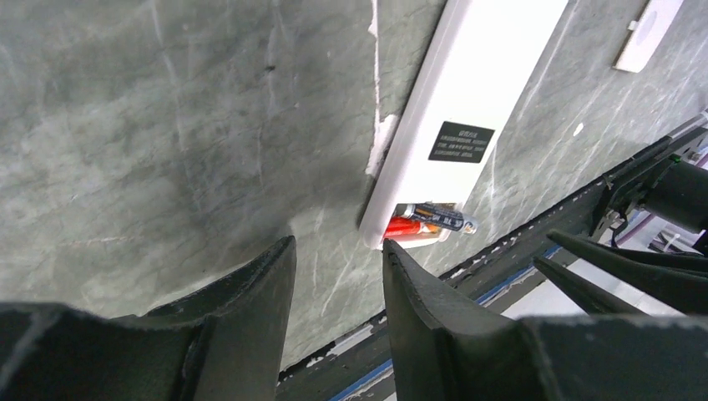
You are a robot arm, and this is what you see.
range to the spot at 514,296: 36cm
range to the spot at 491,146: 17cm
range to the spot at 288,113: 12cm
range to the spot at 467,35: 13cm
